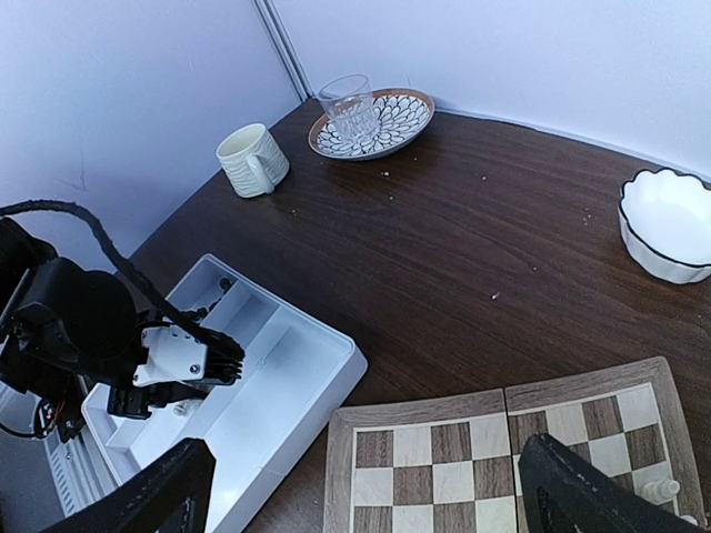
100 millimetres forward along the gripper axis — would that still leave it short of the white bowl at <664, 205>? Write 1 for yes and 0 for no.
1

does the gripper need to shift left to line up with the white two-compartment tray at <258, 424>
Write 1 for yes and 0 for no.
1

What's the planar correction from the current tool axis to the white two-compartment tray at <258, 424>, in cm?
left 10.1, then down 18.9

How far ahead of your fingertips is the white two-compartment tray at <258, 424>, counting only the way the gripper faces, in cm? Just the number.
18.0

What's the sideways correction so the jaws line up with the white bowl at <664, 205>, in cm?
right 34.1

